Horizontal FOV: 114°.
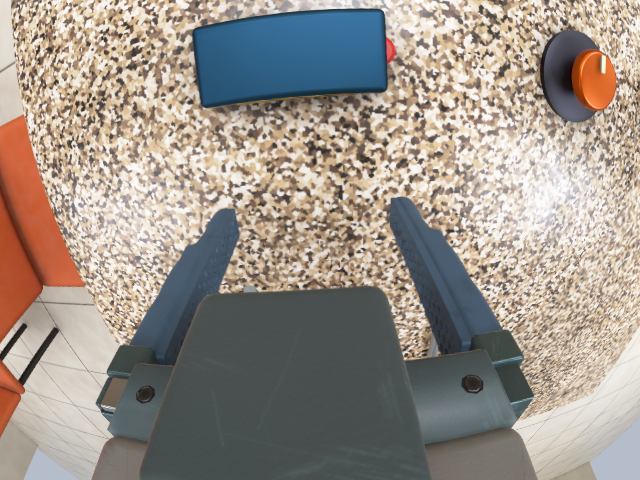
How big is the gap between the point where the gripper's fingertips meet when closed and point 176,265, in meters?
0.076

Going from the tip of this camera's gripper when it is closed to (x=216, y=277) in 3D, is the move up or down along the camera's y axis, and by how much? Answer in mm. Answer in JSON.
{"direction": "down", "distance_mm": 28}

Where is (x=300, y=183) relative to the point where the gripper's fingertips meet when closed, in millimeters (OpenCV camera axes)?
(-13, -35, 98)

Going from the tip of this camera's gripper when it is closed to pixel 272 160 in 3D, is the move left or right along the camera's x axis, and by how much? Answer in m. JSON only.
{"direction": "left", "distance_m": 0.035}

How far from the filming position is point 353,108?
23.5 cm

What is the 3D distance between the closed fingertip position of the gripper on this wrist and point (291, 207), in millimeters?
112

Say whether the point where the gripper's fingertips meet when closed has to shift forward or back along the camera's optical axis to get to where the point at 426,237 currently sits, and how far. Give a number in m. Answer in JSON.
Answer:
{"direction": "back", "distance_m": 0.045}

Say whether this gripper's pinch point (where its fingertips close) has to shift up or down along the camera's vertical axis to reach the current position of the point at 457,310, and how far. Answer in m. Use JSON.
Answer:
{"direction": "down", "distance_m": 0.033}

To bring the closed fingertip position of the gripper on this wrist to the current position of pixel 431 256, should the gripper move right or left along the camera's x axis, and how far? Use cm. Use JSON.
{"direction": "right", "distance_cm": 4.4}

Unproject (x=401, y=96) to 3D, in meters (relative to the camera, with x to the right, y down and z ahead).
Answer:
(0.064, -0.112, 0.229)

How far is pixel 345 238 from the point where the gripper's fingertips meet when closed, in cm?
12.8

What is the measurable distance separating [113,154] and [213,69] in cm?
13.7

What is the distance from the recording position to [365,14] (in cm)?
16.9

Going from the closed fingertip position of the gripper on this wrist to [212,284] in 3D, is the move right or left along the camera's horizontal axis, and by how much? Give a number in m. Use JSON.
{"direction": "left", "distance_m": 0.040}

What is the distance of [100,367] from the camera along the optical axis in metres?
1.596

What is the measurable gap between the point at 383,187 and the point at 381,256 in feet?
0.230

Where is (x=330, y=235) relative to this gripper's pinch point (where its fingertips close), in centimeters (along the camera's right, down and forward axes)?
(1.3, 0.8, 12.3)

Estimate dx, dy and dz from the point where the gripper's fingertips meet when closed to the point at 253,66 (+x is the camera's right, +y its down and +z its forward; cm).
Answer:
(-4.0, -10.1, 1.8)

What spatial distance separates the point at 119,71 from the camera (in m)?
0.209

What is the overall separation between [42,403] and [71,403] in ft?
2.171
